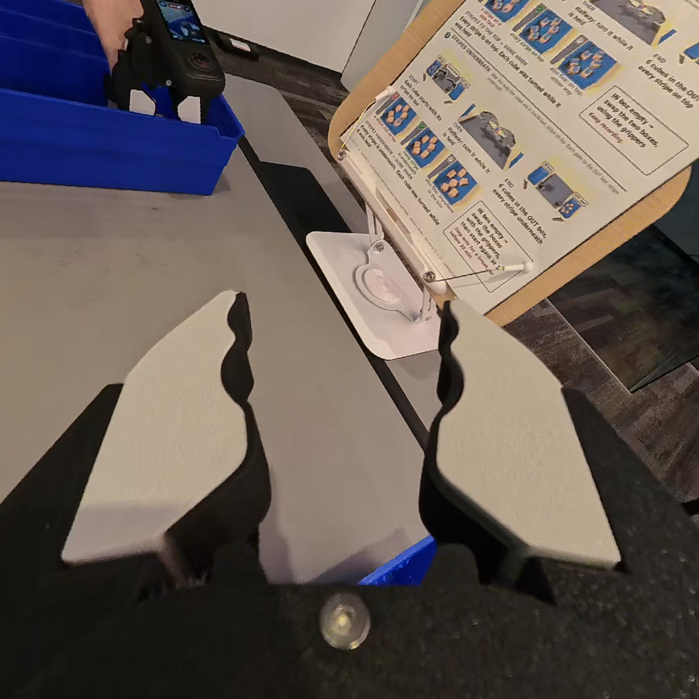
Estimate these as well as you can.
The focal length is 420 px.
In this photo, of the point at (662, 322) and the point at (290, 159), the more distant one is the point at (662, 322).
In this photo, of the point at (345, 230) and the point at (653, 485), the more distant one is the point at (345, 230).
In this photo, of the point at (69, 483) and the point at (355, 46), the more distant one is the point at (355, 46).
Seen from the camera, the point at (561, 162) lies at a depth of 37 cm.
